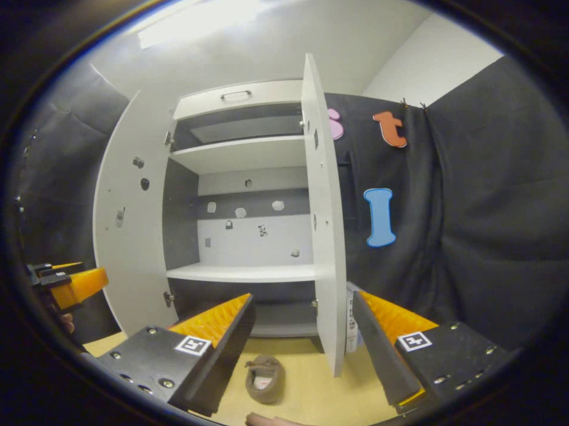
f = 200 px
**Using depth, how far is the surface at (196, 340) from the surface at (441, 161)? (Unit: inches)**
50.7 inches

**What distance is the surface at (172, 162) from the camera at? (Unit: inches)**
22.7 inches

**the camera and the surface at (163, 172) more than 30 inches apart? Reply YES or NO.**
NO

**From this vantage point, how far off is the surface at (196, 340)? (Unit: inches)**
2.7 inches

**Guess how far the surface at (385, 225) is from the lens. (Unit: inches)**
33.2 inches

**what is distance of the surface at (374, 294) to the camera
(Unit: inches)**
32.5 inches

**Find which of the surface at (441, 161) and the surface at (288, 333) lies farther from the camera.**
the surface at (441, 161)

